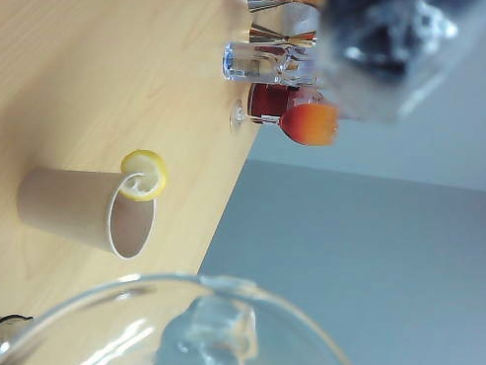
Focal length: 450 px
the beige paper cup at 78,205 end-to-end length: 0.111 m
the beige paper cup at 78,205 grasp width: 0.057 m
